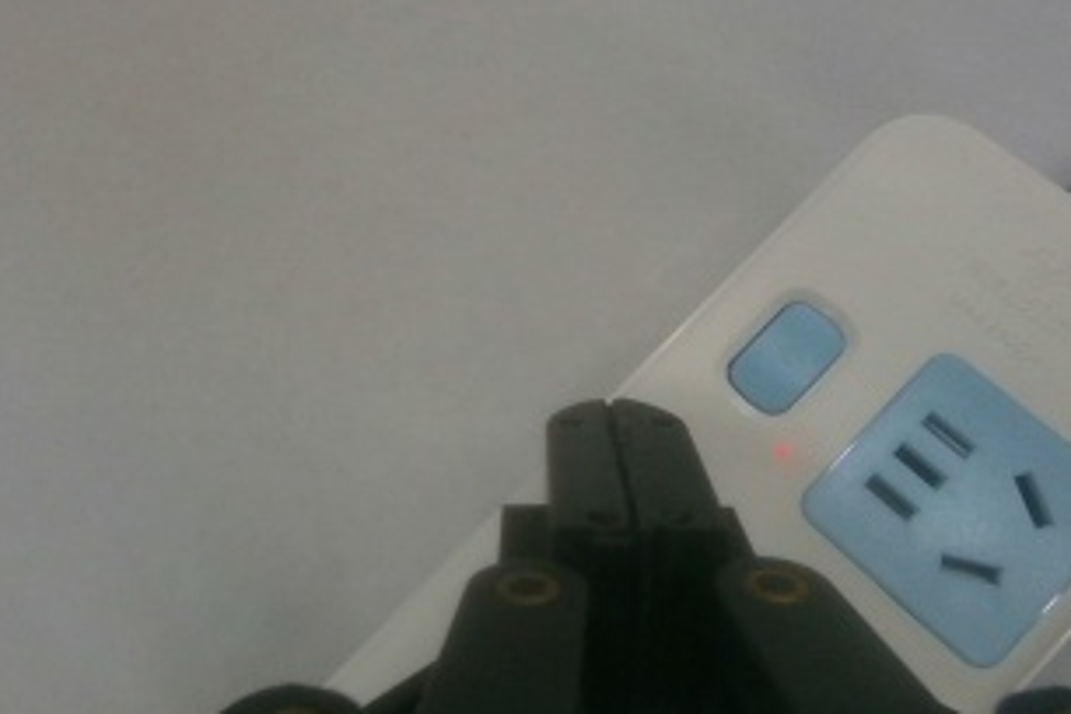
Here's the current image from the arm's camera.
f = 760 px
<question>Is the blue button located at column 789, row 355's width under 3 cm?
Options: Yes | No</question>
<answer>Yes</answer>
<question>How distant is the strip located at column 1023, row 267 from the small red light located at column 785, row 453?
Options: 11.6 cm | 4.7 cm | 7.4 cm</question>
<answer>4.7 cm</answer>
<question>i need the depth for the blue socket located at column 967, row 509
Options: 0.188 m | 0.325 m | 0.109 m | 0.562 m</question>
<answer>0.109 m</answer>
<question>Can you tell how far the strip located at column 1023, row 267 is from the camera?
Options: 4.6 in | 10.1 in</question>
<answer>4.6 in</answer>
